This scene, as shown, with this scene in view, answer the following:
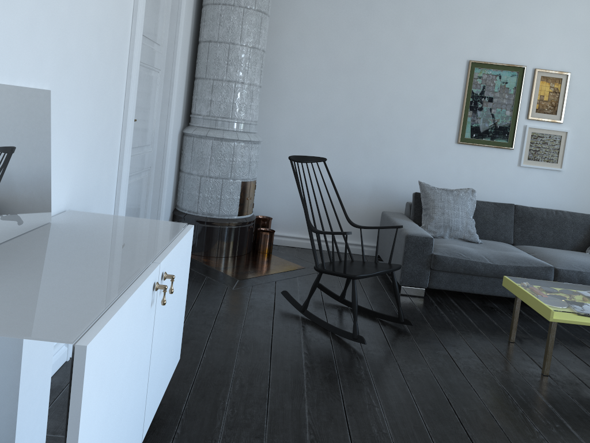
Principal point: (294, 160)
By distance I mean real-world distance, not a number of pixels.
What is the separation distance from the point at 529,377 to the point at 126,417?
2.27m

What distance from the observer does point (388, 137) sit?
4.99m

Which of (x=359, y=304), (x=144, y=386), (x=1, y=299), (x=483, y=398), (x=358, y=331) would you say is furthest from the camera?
(x=1, y=299)

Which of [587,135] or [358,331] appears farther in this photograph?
[587,135]

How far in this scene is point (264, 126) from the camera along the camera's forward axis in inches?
195

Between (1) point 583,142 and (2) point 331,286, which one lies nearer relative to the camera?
(2) point 331,286

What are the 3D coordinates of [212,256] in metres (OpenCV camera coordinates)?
(-0.70, 0.82, 4.35)

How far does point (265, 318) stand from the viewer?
3.16 metres

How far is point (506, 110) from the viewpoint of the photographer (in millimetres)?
4985

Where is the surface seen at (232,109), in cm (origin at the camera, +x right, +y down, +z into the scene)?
(-53, -44, 434)

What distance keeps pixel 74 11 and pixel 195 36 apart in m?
2.59

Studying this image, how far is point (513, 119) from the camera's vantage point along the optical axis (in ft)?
16.4

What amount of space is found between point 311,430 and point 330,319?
1212 mm

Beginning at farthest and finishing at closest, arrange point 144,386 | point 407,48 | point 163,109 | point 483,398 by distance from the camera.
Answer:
point 407,48
point 163,109
point 483,398
point 144,386

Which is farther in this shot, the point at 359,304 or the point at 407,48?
the point at 407,48

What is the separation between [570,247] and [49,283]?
7.26 meters

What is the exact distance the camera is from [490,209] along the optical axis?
4.67 metres

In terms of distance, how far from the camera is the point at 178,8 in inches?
150

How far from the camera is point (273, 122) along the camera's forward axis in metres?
4.96

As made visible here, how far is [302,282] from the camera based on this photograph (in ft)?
13.0

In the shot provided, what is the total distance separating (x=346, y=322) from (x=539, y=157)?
2.94 m

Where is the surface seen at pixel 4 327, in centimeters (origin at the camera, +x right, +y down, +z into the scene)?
(-417, 240, 730)

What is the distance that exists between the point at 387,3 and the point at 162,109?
243 cm
